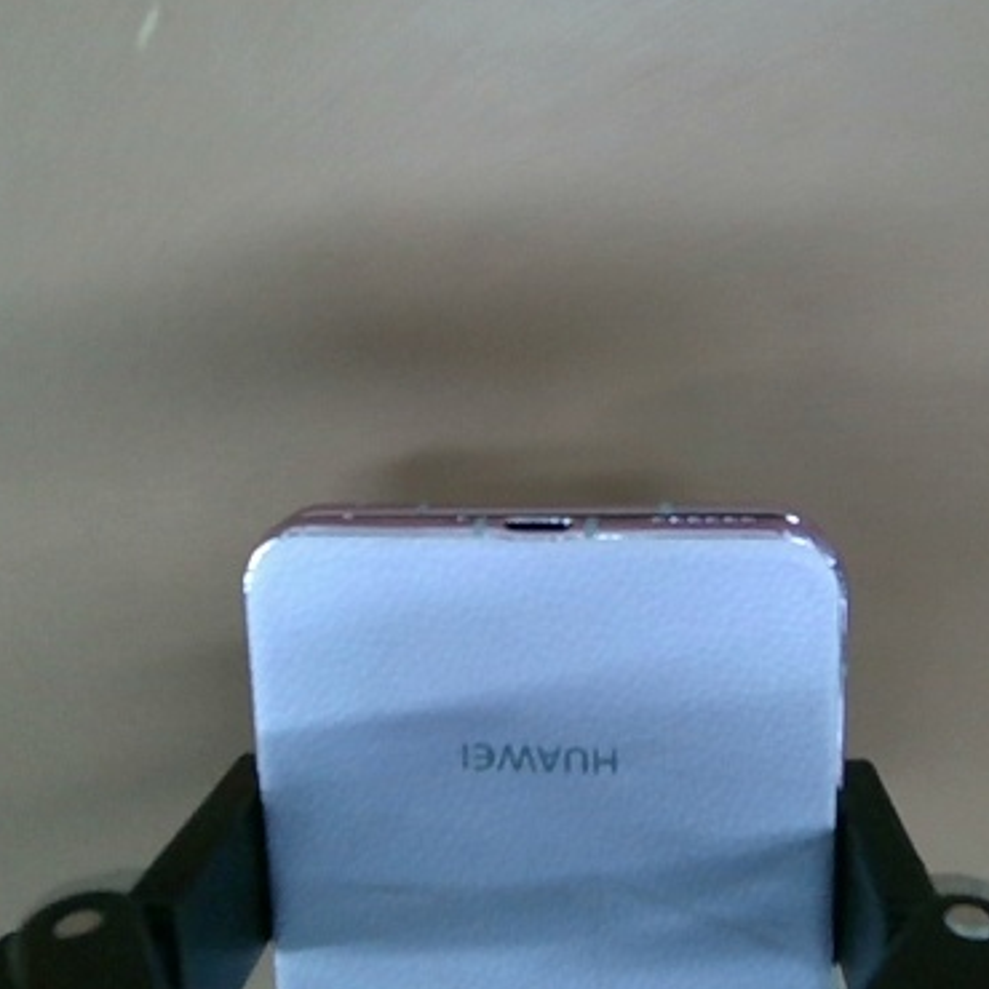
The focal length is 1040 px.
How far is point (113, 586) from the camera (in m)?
0.195
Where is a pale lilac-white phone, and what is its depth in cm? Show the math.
Location: (549, 736)
Edge pixels: (260, 769), (840, 769)
Apparent size = 840 - 260 = 580 px
True size: about 7.1 cm
Distance from the camera = focal length * true size / apparent size = 1040 * 7.1 / 580 = 12.7 cm
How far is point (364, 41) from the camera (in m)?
0.175
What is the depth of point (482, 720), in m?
0.125
